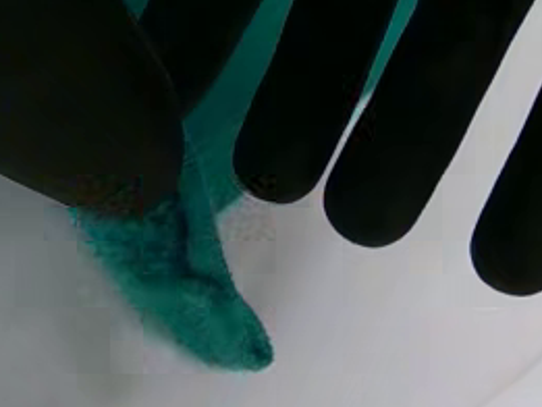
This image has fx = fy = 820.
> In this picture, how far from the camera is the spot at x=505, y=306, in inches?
11 inches from the camera.
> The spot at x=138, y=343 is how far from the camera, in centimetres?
I'd say 21 centimetres.
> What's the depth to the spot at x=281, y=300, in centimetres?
The depth is 24 centimetres.
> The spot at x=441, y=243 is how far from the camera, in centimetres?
28 centimetres or so.
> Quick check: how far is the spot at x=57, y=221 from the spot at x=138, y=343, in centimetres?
About 4 centimetres, straight-line.
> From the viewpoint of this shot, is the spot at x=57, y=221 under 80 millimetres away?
Nope.
